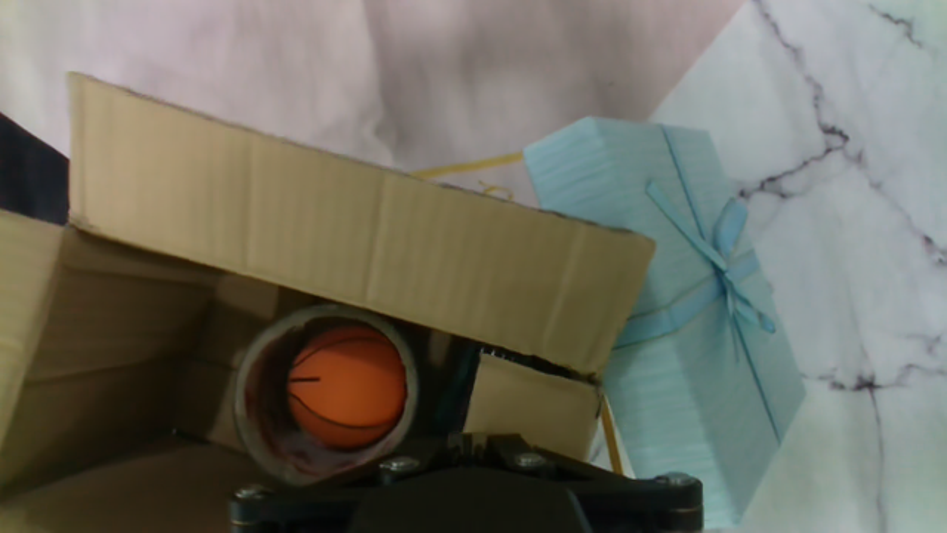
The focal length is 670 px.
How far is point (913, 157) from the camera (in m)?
0.371
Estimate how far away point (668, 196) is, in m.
0.273
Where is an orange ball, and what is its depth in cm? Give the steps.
Pixel: (346, 385)
Opposite edges: (341, 328), (353, 449)
Size in pixels = sqrt((353 - 341)^2 + (449 - 328)^2) = 122 px
Actual size: about 5.9 cm
Distance from the camera = focal length * actual size / size in pixels = 670 * 5.9 / 122 = 32.4 cm
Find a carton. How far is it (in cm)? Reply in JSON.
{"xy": [234, 227], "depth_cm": 23.0}
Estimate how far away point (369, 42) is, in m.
0.386
